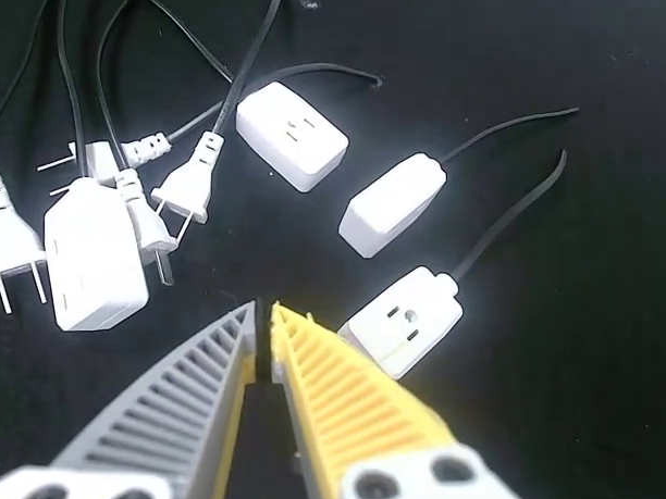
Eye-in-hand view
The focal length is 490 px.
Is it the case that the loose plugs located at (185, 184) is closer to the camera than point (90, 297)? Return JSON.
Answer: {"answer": false}
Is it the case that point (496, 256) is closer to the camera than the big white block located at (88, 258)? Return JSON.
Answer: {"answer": false}
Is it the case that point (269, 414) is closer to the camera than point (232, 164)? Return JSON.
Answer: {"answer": true}
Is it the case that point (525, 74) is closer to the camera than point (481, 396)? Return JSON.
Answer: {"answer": false}
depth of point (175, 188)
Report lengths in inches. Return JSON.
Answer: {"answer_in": 8.0}
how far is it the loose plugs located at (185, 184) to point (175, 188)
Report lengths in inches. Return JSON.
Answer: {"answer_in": 0.2}
